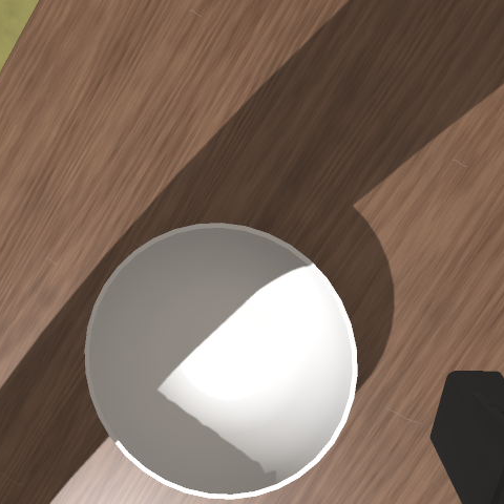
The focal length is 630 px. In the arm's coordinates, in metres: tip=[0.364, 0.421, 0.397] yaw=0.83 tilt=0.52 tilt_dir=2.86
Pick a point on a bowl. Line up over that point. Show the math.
Bowl: at (221, 360)
Where the gripper would land: (283, 287)
Gap right in the image ≈ -0.043 m
Gap up in the image ≈ -0.053 m
Image right, in the arm's axes = (cos(yaw), sin(yaw)) = (cos(0.83), sin(0.83)) = (0.675, 0.738)
Image up, in the arm's axes = (-sin(yaw), cos(yaw)) = (-0.738, 0.675)
Move = gap right · image right + gap up · image up = -0.043 · (0.675, 0.738) + (-0.053) · (-0.738, 0.675) = (0.010, -0.068) m
Target = tip + move = (0.364, 0.421) + (0.010, -0.068) = (0.374, 0.353) m
Length of the move = √(0.010² + (-0.068)²) = 0.069 m
Lined up already (within 0.02 m)? 0.069 ≥ 0.02, so no
